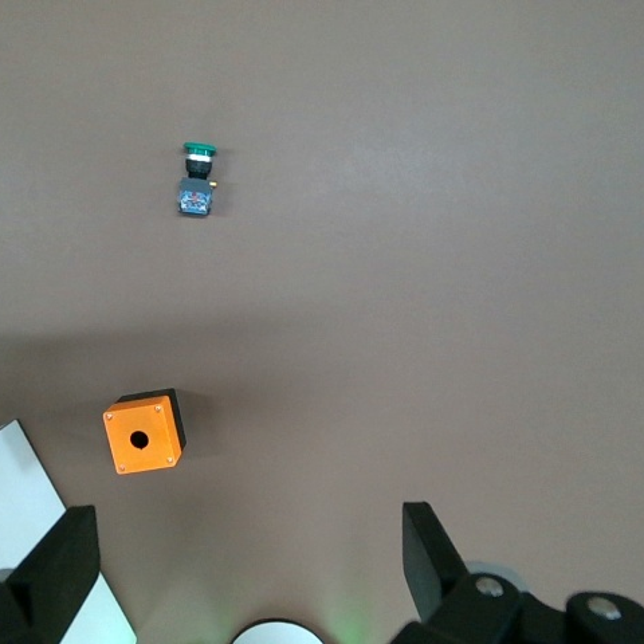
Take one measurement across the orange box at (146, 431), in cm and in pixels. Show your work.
Real size: about 8.5 cm
Endpoints: (109, 439), (182, 425)
Size in pixels = sqrt((182 - 109)^2 + (439 - 425)^2) = 74 px
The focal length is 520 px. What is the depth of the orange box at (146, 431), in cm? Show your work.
Depth = focal length * real size / size in pixels = 520 * 8.5 / 74 = 59.7 cm
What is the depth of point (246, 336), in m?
0.641
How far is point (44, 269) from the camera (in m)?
0.632
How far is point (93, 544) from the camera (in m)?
0.148
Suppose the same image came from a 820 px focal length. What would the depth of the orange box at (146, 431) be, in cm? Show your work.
Depth = focal length * real size / size in pixels = 820 * 8.5 / 74 = 94.2 cm
